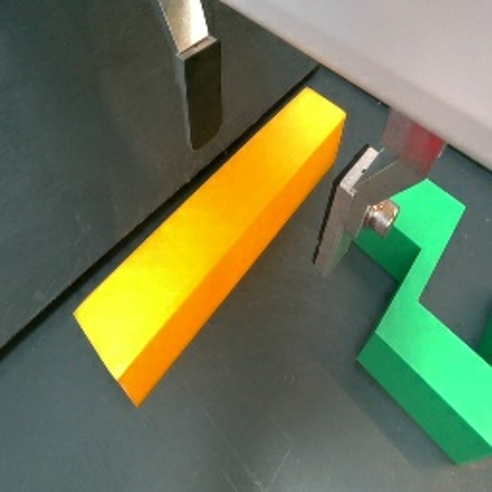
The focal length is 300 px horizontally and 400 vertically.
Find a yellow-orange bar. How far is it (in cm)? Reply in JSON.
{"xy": [143, 316], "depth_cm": 14.5}
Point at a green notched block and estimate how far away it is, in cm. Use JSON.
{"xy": [442, 383], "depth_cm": 14.1}
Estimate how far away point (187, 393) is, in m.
0.165
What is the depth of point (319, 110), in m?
0.219
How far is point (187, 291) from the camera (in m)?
0.152
